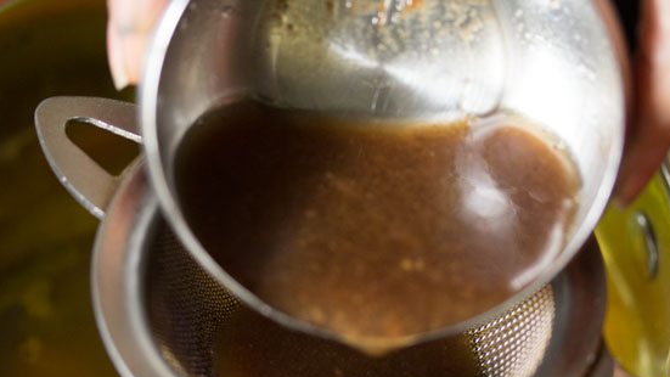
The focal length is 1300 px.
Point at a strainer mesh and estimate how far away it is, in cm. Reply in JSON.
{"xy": [213, 305], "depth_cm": 34.8}
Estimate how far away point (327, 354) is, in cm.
34.4
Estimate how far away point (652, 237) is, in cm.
37.2
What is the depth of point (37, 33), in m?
0.380
